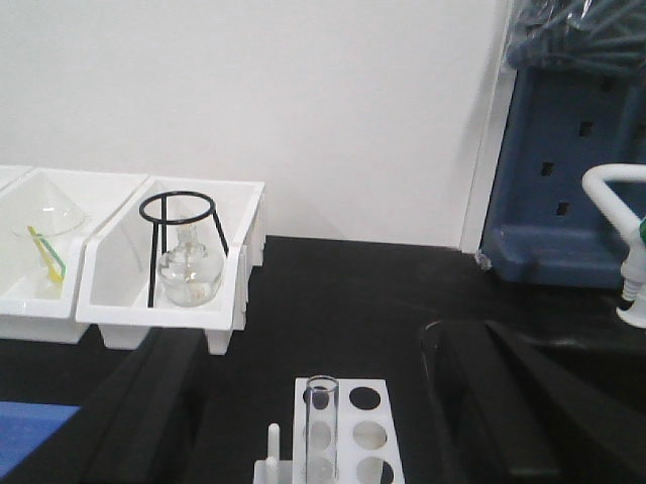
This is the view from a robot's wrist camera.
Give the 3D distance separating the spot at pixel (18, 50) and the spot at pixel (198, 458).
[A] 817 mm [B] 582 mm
[B] 582 mm
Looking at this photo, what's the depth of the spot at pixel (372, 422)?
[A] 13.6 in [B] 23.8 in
[A] 13.6 in
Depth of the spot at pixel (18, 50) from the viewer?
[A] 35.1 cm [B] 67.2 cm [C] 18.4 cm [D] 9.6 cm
[B] 67.2 cm
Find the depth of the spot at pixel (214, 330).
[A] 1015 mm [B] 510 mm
[B] 510 mm
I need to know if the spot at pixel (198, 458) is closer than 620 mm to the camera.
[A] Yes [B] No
[A] Yes
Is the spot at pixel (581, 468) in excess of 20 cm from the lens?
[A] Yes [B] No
[B] No
